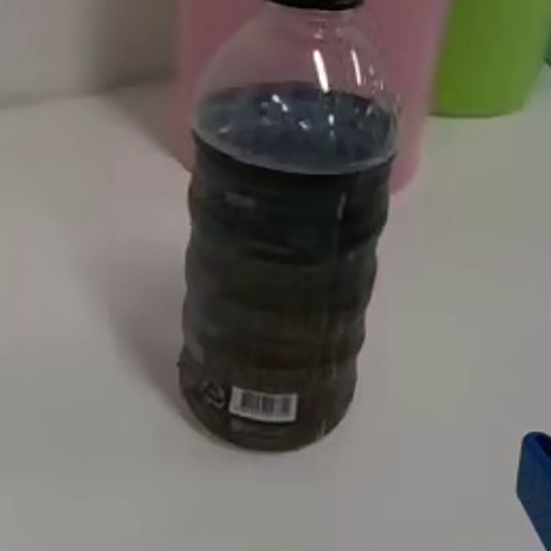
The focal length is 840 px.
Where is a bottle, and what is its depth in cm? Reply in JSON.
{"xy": [296, 137], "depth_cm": 25.9}
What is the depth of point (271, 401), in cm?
30.8
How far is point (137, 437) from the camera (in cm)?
32.4
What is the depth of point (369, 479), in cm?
31.1
